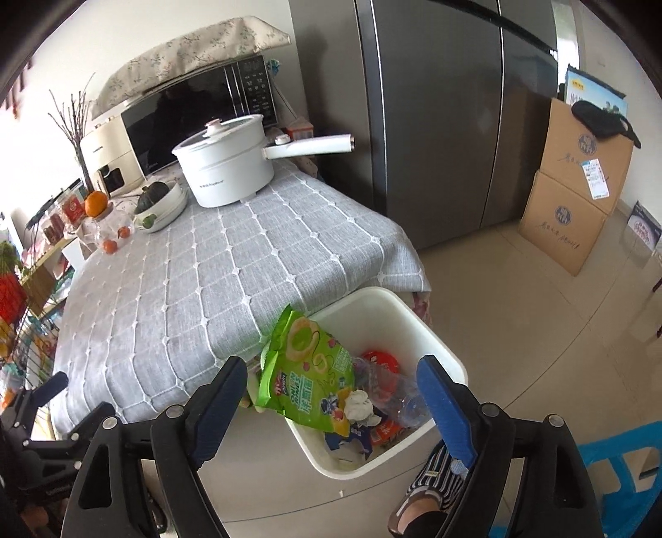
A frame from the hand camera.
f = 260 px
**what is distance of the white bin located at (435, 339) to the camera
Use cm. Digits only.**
32.2

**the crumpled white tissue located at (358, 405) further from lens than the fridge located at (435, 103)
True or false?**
False.

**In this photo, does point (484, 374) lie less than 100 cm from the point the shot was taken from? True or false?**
True.

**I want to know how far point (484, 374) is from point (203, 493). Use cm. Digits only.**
64.0

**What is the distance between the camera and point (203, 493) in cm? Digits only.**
4.4

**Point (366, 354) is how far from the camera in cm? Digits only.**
49.6

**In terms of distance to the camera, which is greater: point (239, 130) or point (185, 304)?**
point (239, 130)

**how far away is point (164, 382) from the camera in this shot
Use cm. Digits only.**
28.6

